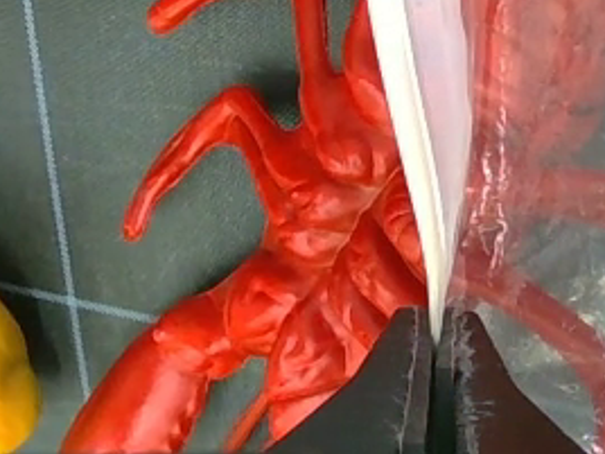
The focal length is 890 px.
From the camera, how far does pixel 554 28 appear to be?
158 mm

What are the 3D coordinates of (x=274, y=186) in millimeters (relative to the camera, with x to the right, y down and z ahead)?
(-5, -9, 190)

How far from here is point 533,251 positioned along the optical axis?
168mm

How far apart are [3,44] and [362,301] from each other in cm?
15.2

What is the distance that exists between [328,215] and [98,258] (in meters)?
0.121

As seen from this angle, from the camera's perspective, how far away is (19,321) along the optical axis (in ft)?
1.017

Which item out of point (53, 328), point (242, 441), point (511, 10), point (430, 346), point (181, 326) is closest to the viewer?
point (430, 346)

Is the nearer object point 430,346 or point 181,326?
point 430,346

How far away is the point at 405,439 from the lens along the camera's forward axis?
8.8 centimetres

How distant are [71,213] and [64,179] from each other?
0.035 ft

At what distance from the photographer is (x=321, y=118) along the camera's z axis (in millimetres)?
176

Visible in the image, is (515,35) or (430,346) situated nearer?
(430,346)

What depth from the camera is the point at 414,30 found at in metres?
0.131

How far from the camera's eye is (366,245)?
17.1 centimetres

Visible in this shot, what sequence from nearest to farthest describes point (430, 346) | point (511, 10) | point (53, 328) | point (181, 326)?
1. point (430, 346)
2. point (511, 10)
3. point (181, 326)
4. point (53, 328)

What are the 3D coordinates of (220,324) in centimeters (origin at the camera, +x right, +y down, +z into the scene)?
(-2.0, 2.4, 23.0)

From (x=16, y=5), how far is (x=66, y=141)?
40mm

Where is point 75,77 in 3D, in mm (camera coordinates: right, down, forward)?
(-62, -42, 260)

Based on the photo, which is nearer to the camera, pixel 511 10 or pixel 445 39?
pixel 445 39

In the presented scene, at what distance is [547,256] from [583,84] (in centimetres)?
3.4

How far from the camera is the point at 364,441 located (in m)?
0.088

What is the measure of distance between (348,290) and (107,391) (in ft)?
0.376

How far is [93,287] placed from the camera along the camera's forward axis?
28.6cm
